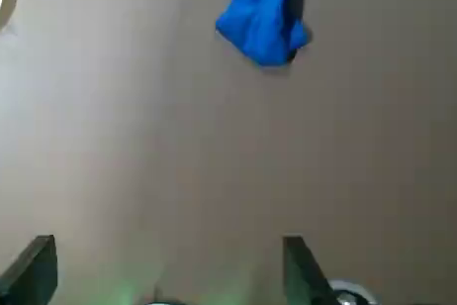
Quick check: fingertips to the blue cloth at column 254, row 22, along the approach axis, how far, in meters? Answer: 0.420
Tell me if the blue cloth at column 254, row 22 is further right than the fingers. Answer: yes
